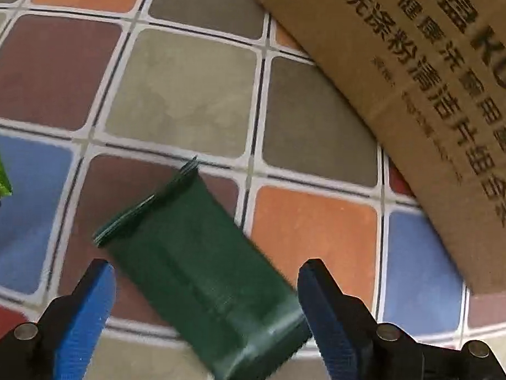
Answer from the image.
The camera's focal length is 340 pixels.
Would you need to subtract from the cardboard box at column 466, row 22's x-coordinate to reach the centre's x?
Yes.
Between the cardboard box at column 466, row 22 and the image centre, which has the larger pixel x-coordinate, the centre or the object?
The object.
